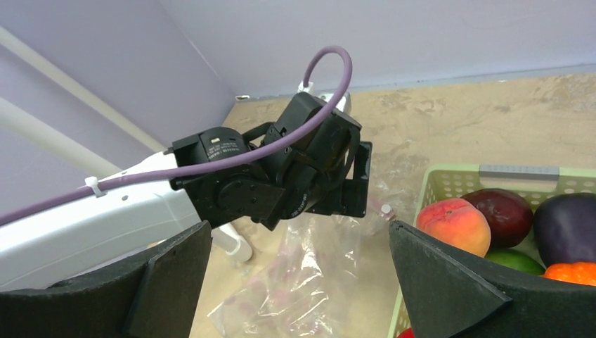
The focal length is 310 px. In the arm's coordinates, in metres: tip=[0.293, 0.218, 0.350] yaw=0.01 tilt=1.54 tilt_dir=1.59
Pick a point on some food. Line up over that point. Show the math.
Food: at (453, 222)
Where the gripper would land: below the picture
Error right in the picture ~ 0.076 m
Error up in the picture ~ 0.096 m
Picture right, in the arm's axes = (cos(yaw), sin(yaw)) = (cos(0.01), sin(0.01)) = (1.000, 0.010)
Picture up, in the arm's axes = (-sin(yaw), cos(yaw)) = (-0.010, 1.000)
Move = error right * picture right + error up * picture up = 0.076 * (1.000, 0.010) + 0.096 * (-0.010, 1.000) = (0.075, 0.097) m
New position = tip + move = (0.293, 0.218) + (0.075, 0.097) = (0.368, 0.315) m
Distance to move = sqrt(0.075**2 + 0.097**2) = 0.123 m
Lined up already (within 0.02 m)? 0.123 >= 0.02, so no
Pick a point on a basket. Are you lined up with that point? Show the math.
Basket: at (520, 171)
Where the gripper would land: below the picture
Error right in the picture ~ 0.168 m
Error up in the picture ~ 0.160 m
Picture right, in the arm's axes = (cos(yaw), sin(yaw)) = (cos(0.01), sin(0.01)) = (1.000, 0.010)
Picture up, in the arm's axes = (-sin(yaw), cos(yaw)) = (-0.010, 1.000)
Move = error right * picture right + error up * picture up = 0.168 * (1.000, 0.010) + 0.160 * (-0.010, 1.000) = (0.166, 0.162) m
New position = tip + move = (0.293, 0.218) + (0.166, 0.162) = (0.459, 0.380) m
Distance to move = sqrt(0.166**2 + 0.162**2) = 0.232 m
Lined up (within 0.02 m)? 0.232 >= 0.02, so no
